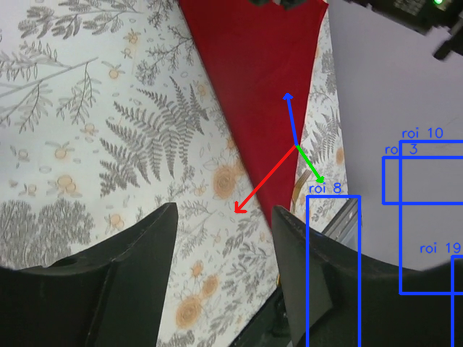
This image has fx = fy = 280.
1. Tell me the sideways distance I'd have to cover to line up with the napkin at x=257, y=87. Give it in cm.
Best guess: 4.5cm to the right.
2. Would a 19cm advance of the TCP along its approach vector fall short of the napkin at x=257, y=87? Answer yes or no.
Yes
